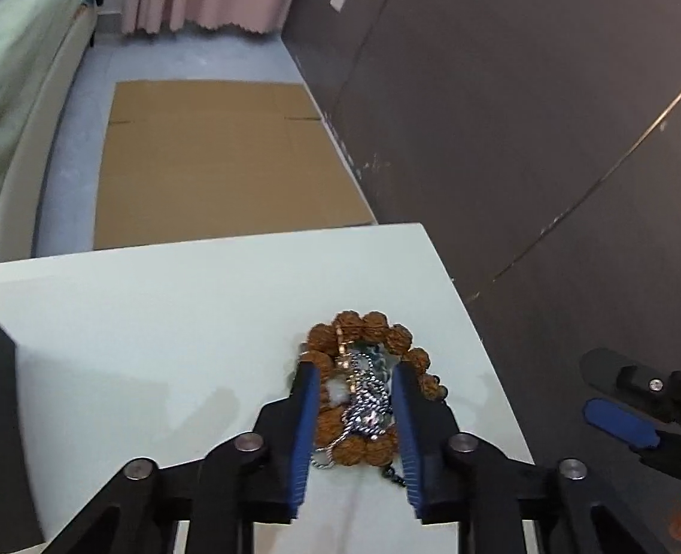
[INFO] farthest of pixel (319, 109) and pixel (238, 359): pixel (319, 109)
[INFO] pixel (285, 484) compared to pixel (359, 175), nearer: pixel (285, 484)
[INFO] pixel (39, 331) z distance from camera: 0.162 metres
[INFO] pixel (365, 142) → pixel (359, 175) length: 0.096 metres
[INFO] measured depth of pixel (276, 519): 0.064 metres
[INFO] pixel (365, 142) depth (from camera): 0.966 metres
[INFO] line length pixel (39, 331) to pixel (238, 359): 0.127 metres
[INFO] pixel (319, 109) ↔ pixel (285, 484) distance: 1.261 metres
